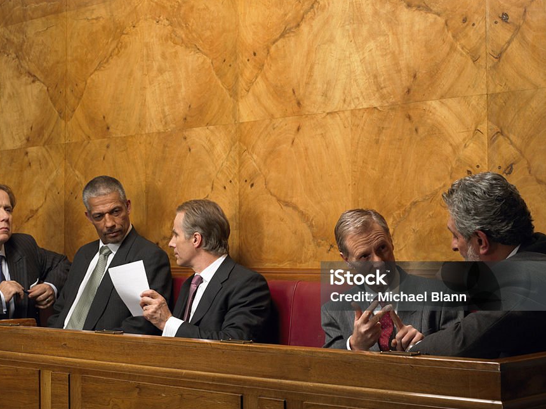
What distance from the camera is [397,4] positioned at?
398cm

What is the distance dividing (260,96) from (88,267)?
4.63 feet

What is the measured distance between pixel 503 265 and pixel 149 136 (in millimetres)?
3093

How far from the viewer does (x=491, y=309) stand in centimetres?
225

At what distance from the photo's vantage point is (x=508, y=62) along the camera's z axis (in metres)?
3.63

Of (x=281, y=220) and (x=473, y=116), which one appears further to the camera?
(x=281, y=220)

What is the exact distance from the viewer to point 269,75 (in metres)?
4.46

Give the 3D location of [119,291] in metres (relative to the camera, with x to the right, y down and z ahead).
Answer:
(-0.74, 0.42, 3.77)

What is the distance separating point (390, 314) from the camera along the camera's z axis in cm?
257

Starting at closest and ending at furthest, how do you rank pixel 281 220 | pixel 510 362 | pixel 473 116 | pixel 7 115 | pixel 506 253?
1. pixel 510 362
2. pixel 506 253
3. pixel 473 116
4. pixel 281 220
5. pixel 7 115

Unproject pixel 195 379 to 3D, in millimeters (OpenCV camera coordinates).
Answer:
(-262, 596, 2653)

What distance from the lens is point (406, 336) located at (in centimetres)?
245

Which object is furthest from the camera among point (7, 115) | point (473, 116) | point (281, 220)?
point (7, 115)

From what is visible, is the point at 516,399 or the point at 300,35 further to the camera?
the point at 300,35

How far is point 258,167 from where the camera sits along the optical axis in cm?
450

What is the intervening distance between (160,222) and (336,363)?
2755 millimetres

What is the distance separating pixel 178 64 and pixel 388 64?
1.47 meters

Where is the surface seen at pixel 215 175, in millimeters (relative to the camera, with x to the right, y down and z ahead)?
(-344, -171, 4678)

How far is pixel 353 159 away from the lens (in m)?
4.13

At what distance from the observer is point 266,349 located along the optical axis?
8.27 feet

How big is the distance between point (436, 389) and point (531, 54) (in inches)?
77.5

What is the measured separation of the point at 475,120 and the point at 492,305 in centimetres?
165

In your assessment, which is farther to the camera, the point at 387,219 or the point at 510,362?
the point at 387,219
